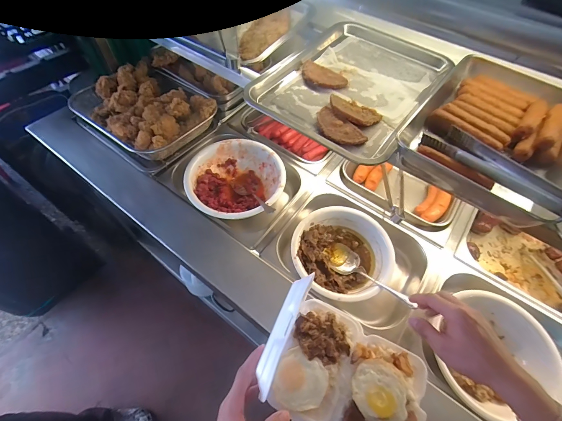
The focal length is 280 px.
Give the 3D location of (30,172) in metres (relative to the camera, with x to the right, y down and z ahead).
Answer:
(-1.053, -0.161, 1.185)

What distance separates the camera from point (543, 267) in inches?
25.31

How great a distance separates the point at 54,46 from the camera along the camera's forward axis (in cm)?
103.5

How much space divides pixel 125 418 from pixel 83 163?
0.930 meters

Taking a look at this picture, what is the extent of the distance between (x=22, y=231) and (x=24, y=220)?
48 millimetres

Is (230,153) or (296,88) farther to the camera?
(230,153)

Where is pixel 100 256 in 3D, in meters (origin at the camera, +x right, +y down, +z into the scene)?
(-1.004, 0.258, 1.571)

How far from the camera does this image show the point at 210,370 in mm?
1247

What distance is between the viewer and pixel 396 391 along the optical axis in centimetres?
41.9

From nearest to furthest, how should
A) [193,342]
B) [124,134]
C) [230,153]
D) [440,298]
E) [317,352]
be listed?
1. [440,298]
2. [317,352]
3. [124,134]
4. [230,153]
5. [193,342]

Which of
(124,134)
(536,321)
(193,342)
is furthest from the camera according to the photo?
(193,342)

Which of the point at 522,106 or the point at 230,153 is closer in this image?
the point at 522,106

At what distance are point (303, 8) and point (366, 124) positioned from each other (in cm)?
35.9

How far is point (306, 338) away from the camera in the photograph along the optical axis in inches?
18.31

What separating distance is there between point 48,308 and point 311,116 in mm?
1475

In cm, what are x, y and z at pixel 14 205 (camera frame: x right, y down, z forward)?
(-109.7, -2.0, 115.9)

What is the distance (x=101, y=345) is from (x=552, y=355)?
150.1 centimetres

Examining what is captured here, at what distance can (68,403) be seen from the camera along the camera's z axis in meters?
1.087

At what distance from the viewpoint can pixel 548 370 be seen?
50.3 centimetres

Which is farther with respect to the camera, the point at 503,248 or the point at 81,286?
the point at 81,286

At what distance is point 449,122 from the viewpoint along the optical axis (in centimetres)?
42.0

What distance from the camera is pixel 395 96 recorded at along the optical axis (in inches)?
18.95

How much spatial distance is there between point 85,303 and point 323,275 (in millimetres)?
1255
